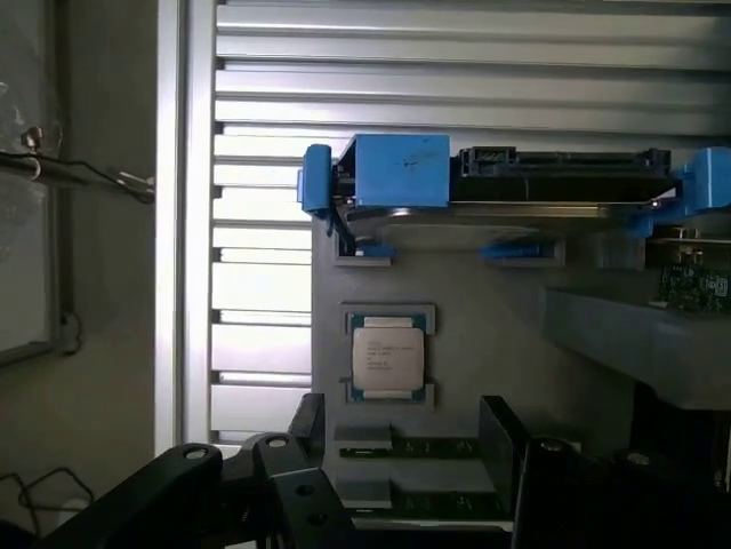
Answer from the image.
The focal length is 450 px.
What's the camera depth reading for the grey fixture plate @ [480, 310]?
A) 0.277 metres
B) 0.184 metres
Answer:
A) 0.277 metres
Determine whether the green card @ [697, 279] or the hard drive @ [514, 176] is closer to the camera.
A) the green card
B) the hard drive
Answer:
B) the hard drive
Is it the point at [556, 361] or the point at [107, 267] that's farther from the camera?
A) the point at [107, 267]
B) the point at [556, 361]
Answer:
A) the point at [107, 267]
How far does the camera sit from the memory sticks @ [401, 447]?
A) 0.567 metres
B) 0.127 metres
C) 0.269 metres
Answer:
C) 0.269 metres
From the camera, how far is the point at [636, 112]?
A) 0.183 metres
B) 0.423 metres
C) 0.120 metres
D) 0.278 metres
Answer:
D) 0.278 metres
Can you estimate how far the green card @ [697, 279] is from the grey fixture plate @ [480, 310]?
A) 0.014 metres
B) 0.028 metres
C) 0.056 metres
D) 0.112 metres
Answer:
D) 0.112 metres
